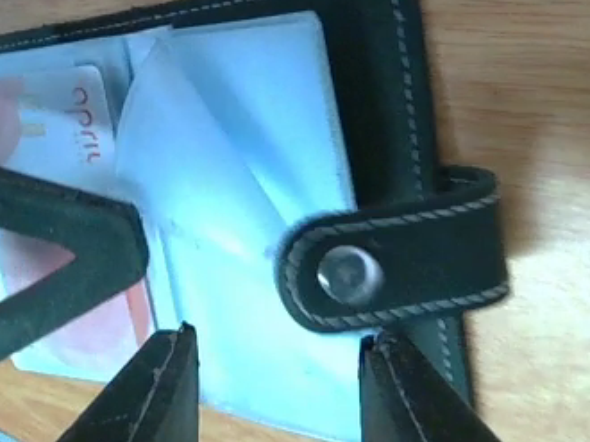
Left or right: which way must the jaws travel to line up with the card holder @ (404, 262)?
right
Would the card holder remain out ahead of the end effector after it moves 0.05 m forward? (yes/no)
no
